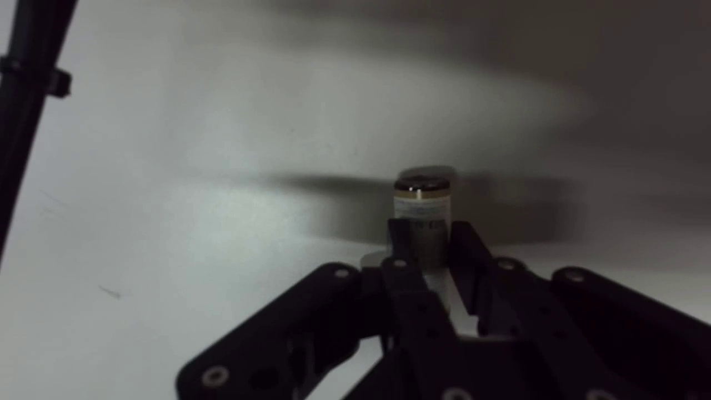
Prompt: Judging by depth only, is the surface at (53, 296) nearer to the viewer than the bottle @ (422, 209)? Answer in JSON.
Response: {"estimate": false}

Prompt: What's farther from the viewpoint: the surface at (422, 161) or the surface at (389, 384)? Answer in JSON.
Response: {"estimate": "surface at (422, 161)"}

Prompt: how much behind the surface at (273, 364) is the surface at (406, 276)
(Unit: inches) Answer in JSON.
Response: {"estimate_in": 1.3}

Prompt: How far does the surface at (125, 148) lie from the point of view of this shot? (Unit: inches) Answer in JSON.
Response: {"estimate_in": 7.6}

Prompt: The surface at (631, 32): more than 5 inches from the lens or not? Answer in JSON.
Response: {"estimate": true}

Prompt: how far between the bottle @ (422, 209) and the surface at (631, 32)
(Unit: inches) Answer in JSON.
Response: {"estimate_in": 4.7}

